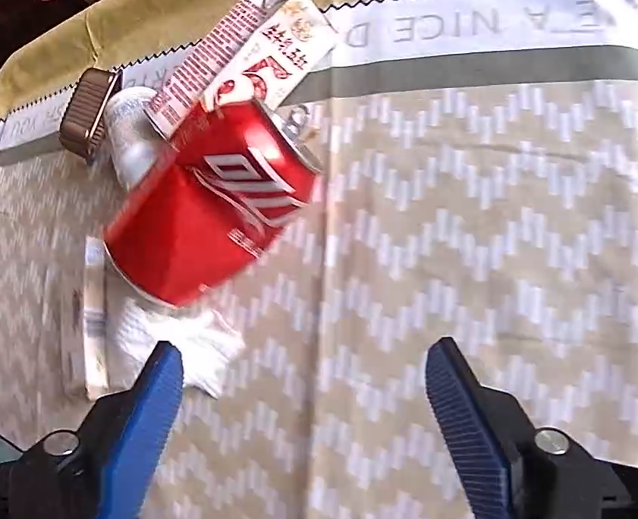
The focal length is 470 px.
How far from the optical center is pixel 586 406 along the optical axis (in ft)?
0.588

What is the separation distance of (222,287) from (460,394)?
0.196 metres

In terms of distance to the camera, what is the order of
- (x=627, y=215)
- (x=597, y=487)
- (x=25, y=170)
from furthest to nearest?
(x=25, y=170) → (x=627, y=215) → (x=597, y=487)

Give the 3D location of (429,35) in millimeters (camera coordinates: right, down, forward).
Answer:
(66, -131, 248)

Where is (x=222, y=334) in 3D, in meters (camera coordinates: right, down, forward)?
(-0.054, 0.043, 0.258)

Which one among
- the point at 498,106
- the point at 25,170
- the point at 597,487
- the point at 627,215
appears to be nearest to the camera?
the point at 597,487

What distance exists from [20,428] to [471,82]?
0.431 m

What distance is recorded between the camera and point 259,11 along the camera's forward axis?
0.781 feet

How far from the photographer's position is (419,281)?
22.4 cm

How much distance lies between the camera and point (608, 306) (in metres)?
0.184

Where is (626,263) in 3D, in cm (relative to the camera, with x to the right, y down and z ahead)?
(14.2, 0.4, 18.4)

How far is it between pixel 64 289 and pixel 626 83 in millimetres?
377

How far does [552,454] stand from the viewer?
0.233ft

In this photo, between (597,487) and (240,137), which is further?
(240,137)

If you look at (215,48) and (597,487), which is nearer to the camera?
(597,487)

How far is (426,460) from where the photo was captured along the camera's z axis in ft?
0.667

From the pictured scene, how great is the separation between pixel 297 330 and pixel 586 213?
157 mm

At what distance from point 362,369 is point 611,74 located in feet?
0.666

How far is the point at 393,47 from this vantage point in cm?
25.6

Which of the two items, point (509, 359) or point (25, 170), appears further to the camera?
point (25, 170)

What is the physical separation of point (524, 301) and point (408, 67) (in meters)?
0.144

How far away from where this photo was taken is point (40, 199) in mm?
374

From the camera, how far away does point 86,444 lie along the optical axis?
7.7cm
